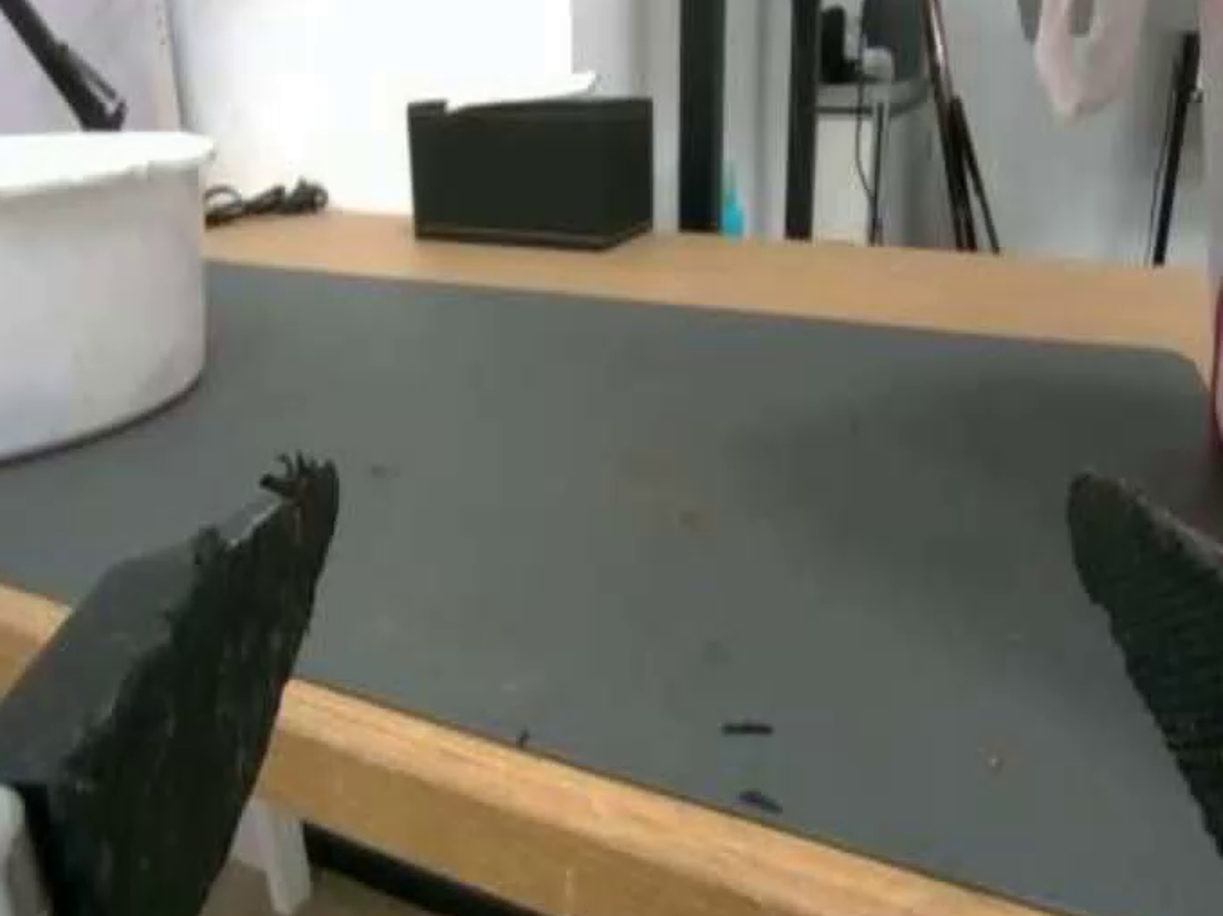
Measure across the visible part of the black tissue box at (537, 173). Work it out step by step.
Actual span ≈ 22.6 cm
Edge pixels: (412, 173), (652, 173)
Apparent span = 652 − 412 = 240 px
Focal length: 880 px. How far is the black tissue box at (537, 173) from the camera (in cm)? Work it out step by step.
Distance from the camera = focal length × actual span / apparent span = 880 × 22.6 / 240 = 82.9 cm
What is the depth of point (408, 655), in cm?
28.5
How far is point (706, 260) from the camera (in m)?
0.75
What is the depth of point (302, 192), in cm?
99.6
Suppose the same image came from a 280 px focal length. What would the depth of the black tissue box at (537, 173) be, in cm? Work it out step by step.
Distance from the camera = focal length × actual span / apparent span = 280 × 22.6 / 240 = 26.4 cm
